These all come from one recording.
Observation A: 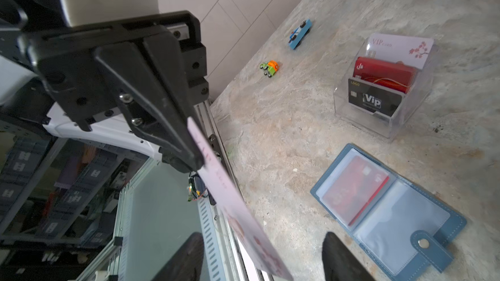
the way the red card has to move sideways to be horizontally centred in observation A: left.
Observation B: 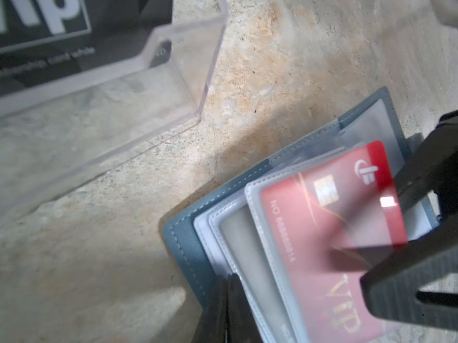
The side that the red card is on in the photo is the right.
